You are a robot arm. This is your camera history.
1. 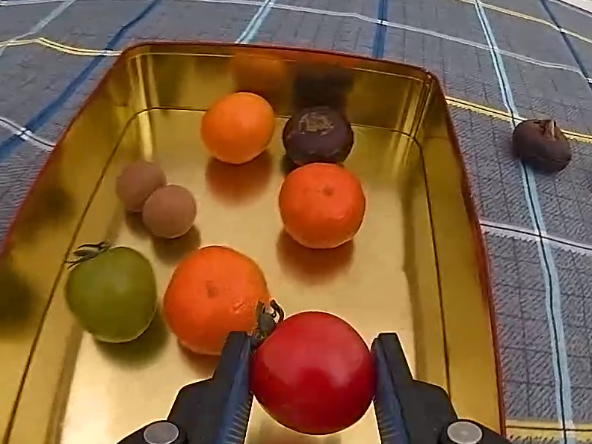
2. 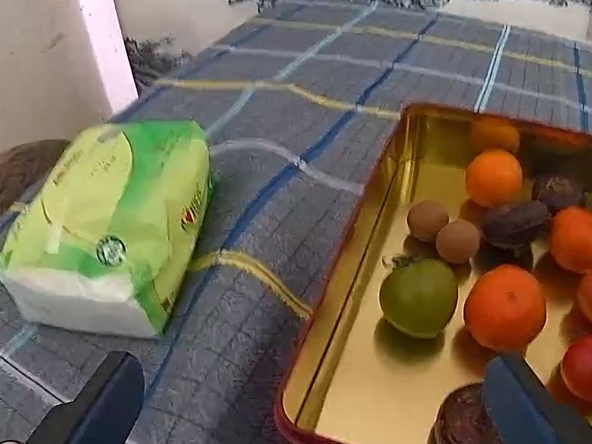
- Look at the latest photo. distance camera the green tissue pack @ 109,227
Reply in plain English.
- Approximately 22.1 cm.
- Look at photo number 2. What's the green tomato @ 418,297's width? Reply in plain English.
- I'd put it at 3.7 cm.
